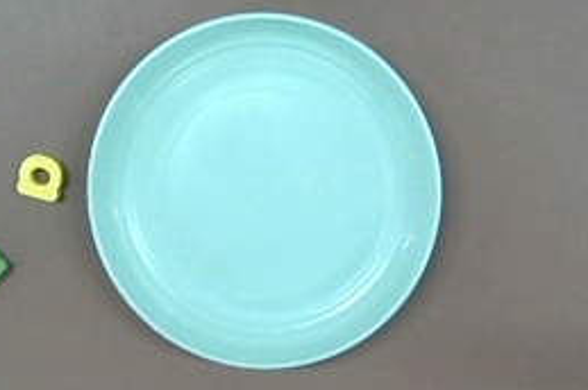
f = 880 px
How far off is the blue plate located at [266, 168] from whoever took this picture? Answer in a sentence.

The blue plate located at [266, 168] is at a depth of 51.0 cm.

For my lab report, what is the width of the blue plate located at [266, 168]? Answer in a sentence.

Edge to edge, the blue plate located at [266, 168] spans 19.7 cm.

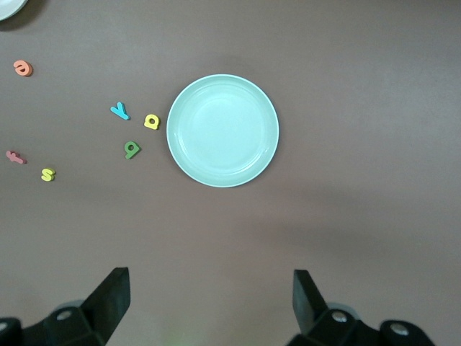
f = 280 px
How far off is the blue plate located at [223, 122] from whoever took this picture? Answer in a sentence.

The blue plate located at [223, 122] is at a depth of 50.9 cm.

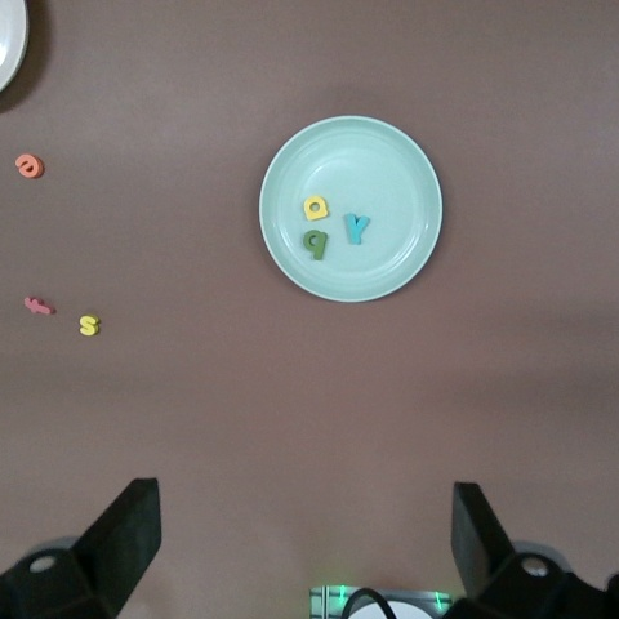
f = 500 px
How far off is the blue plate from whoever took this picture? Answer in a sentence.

The blue plate is at a depth of 54.8 cm.

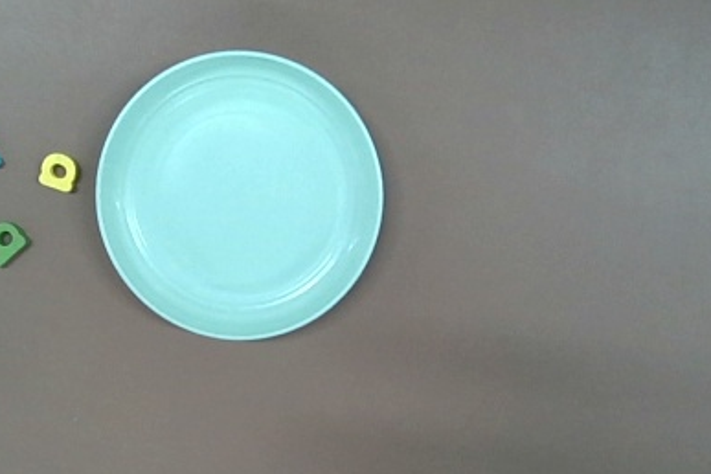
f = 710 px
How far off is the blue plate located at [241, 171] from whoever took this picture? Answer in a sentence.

The blue plate located at [241, 171] is at a depth of 50.8 cm.

